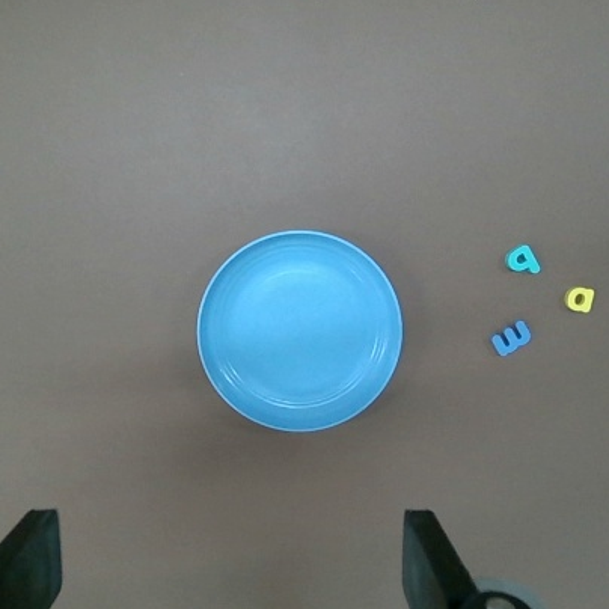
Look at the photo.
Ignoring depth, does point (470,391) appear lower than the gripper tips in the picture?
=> No.
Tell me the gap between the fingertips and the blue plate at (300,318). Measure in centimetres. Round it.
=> Looks like 42 cm.
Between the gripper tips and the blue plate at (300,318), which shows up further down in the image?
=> The gripper tips are further down in the image.
